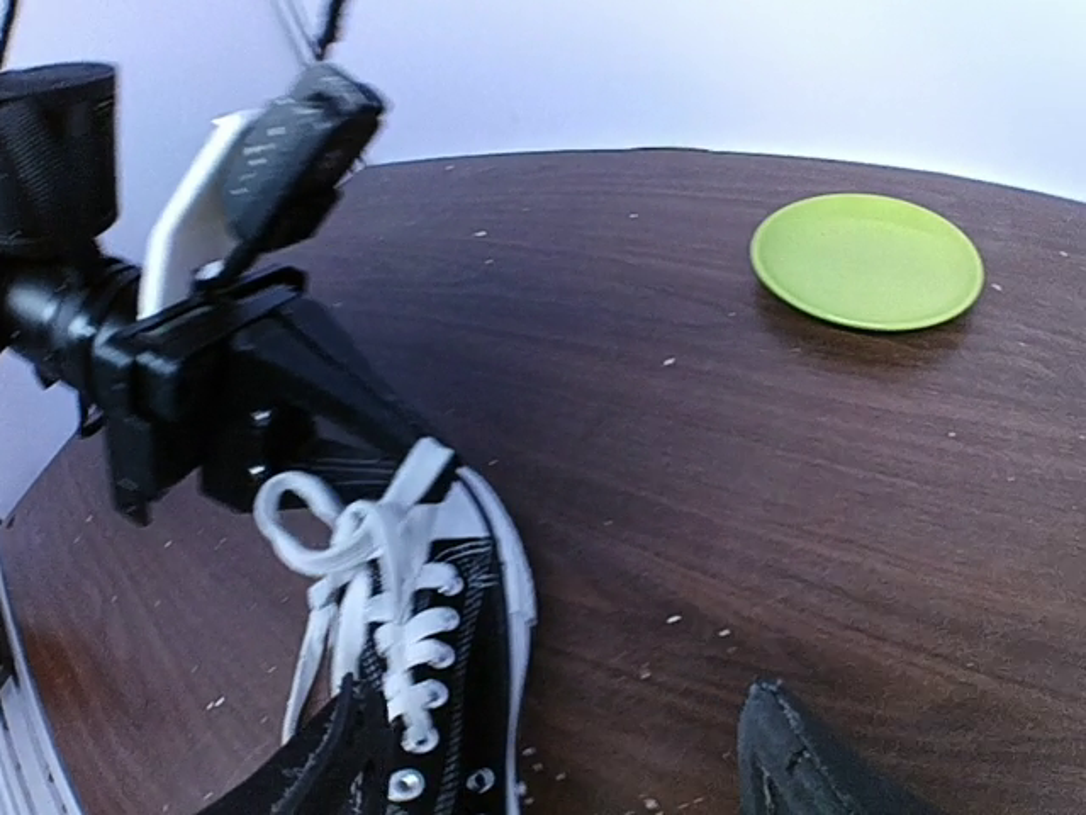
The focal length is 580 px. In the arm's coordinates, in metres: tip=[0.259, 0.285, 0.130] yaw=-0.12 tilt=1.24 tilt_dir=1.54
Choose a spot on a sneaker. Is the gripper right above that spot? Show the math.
Sneaker: at (419, 595)
Going straight down, the gripper lands at: (653, 792)
Offset right in the picture ≈ -0.071 m
Offset up in the picture ≈ 0.067 m
Picture right, in the arm's axes = (cos(yaw), sin(yaw)) = (cos(-0.12), sin(-0.12)) = (0.993, -0.120)
Picture up, in the arm's axes = (-sin(yaw), cos(yaw)) = (0.120, 0.993)
Move = offset right × picture right + offset up × picture up = -0.071 × (0.993, -0.120) + 0.067 × (0.120, 0.993) = (-0.062, 0.075) m
Target = tip + move = (0.259, 0.285) + (-0.062, 0.075) = (0.197, 0.360) m
Distance to move = √((-0.062)² + 0.075²) = 0.097 m
Lined up (within 0.02 m)? 0.097 ≥ 0.02, so no
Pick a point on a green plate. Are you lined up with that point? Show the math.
Green plate: at (861, 262)
Going straight down, the gripper lands at: (653, 792)
Offset right in the picture ≈ 0.176 m
Offset up in the picture ≈ 0.271 m
Picture right, in the arm's axes = (cos(yaw), sin(yaw)) = (cos(-0.12), sin(-0.12)) = (0.993, -0.120)
Picture up, in the arm's axes = (-sin(yaw), cos(yaw)) = (0.120, 0.993)
Move = offset right × picture right + offset up × picture up = 0.176 × (0.993, -0.120) + 0.271 × (0.120, 0.993) = (0.207, 0.248) m
Target = tip + move = (0.259, 0.285) + (0.207, 0.248) = (0.466, 0.533) m
Distance to move = √(0.207² + 0.248²) = 0.323 m
Lined up (within 0.02 m)? 0.323 ≥ 0.02, so no
